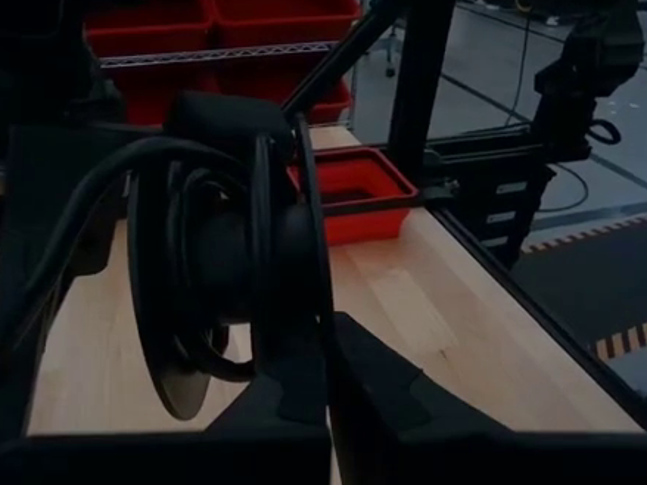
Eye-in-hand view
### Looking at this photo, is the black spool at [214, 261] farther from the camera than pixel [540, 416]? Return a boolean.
false

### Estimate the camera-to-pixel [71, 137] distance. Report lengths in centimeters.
12.1

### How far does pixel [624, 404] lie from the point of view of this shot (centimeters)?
34.5

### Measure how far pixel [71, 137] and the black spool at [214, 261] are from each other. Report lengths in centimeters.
5.2

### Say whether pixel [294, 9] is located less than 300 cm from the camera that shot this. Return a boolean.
true

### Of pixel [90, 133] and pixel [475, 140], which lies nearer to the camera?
pixel [90, 133]

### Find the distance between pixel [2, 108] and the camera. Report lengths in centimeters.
12.5

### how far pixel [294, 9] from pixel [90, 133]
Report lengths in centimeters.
189.9

